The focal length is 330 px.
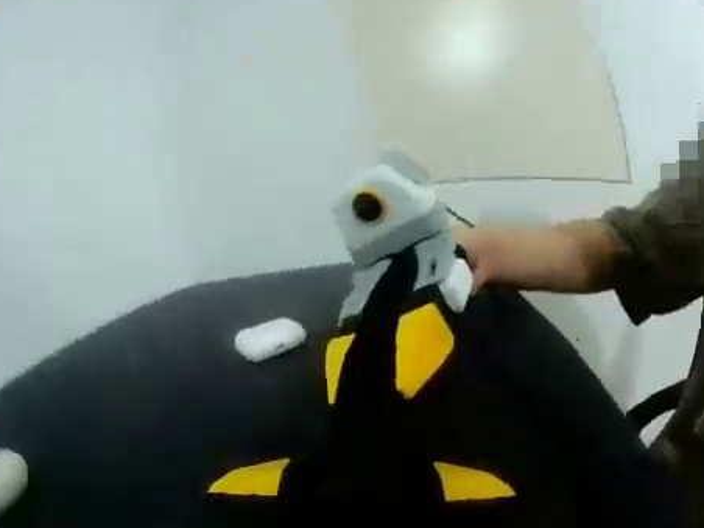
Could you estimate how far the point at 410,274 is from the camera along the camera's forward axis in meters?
0.216

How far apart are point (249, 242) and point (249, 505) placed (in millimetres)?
689

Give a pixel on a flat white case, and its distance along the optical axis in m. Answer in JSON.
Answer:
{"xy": [270, 340], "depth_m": 0.258}

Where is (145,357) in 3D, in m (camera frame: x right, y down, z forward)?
(-0.222, 0.091, 0.293)

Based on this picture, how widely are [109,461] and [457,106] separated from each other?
0.737 meters

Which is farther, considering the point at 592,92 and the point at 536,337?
the point at 592,92

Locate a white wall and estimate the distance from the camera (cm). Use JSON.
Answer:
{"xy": [165, 84], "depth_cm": 67.0}

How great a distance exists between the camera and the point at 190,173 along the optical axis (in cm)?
70.9

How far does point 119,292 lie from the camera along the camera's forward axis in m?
0.542

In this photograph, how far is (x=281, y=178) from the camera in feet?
2.234

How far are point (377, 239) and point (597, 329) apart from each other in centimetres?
68.4

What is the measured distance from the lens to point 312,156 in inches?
26.12

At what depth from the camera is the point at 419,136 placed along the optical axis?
625 millimetres

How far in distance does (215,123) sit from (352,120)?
1.052ft

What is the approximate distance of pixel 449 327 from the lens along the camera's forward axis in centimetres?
16.5

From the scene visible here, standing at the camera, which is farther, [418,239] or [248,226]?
[248,226]

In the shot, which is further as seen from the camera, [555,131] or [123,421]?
[555,131]

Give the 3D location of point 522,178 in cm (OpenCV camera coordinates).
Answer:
(34.7, -18.9, 60.5)

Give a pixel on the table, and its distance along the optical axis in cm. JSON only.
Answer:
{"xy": [134, 397], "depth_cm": 20.7}

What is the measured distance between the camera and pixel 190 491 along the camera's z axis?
11.2 cm

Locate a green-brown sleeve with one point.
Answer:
[664, 249]
